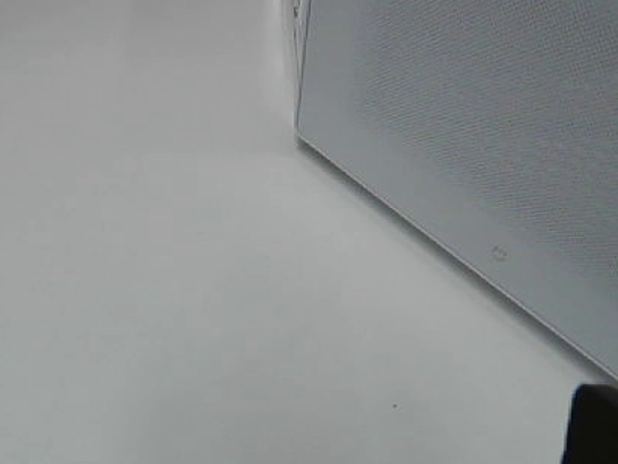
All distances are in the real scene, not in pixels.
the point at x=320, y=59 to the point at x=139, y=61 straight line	19 centimeters
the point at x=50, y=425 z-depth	38 centimeters
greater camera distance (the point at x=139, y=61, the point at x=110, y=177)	The point at x=139, y=61
